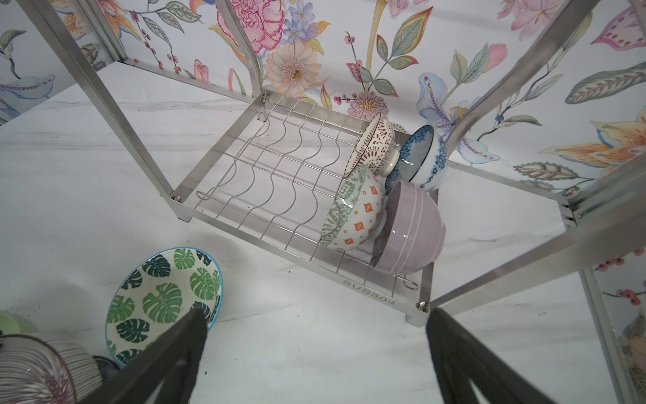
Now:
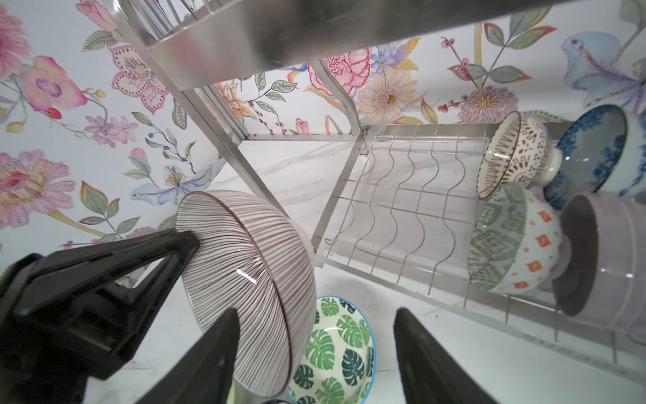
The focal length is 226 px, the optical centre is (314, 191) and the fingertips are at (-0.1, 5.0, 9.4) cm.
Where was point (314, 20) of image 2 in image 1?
out of view
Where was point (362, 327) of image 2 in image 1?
[215, 278]
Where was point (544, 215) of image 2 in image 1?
[373, 189]
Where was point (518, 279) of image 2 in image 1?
[347, 236]
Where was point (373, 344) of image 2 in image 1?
[222, 292]
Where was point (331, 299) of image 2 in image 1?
[187, 250]
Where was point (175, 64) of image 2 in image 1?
out of view
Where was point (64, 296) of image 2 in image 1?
out of view
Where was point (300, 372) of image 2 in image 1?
[131, 327]
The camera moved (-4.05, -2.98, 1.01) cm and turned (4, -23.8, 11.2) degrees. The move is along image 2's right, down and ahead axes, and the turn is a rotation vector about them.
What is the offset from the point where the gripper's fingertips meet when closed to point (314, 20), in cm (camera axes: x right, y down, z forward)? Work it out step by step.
In image 1: out of view, so can't triangulate
Depth by eye ≈ 9.1 cm
Right of the camera ≈ 0.0 cm
Down from the camera ≈ -6.4 cm
Offset = (right, down, depth) − fingertips = (0.0, -6.4, 9.1) − (-0.1, 5.0, 9.4) = (0.1, -11.4, -0.3) cm
If I closed now, would that point be between the fingertips? no
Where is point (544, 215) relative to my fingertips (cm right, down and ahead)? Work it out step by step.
In image 1: (373, 189)
Lens distortion: small
Corrected for the turn = (373, 189) rotated by (-4, 23.8, -11.2) degrees = (492, 181)
Shift in x = 492 − 544 = -52 px
Pixels from centre = 492 − 314 = 178 px
Depth = (focal length × move right − pixels from centre × move ahead) ÷ shift = (226 × (-4.05) − 178 × 1.01) ÷ (-52) = (-915.3 − 179.78) ÷ (-52) = -1095.08 ÷ (-52) = 21.1 cm
Right of the camera ≈ 21.5 cm
Down from the camera ≈ 2.1 cm
Offset = (right, down, depth) − fingertips = (21.5, 2.1, 21.1) − (-0.1, 5.0, 9.4) = (21.6, -2.9, 11.7) cm
If I closed now, would that point be between the fingertips? no
